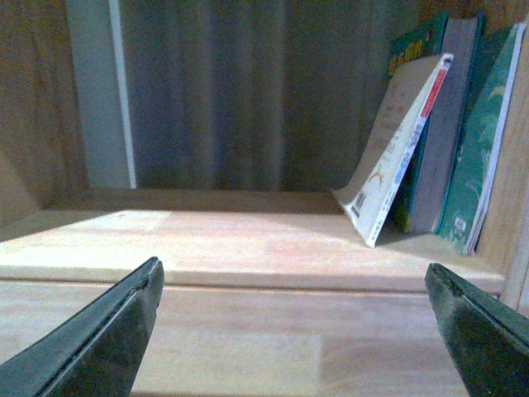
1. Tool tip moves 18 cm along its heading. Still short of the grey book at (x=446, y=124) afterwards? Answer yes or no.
yes
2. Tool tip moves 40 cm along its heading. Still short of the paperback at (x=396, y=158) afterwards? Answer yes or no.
no
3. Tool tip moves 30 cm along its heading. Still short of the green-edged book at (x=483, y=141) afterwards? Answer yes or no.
no
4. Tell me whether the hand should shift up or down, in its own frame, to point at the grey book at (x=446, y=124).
down
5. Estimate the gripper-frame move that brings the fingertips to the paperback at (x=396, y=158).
13.5 cm right / 6.7 cm down / 25.4 cm forward
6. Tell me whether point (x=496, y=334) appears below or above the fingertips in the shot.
below
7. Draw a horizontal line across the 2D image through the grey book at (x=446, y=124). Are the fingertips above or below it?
below
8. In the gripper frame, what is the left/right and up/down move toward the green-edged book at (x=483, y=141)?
21.2 cm right / 4.1 cm down
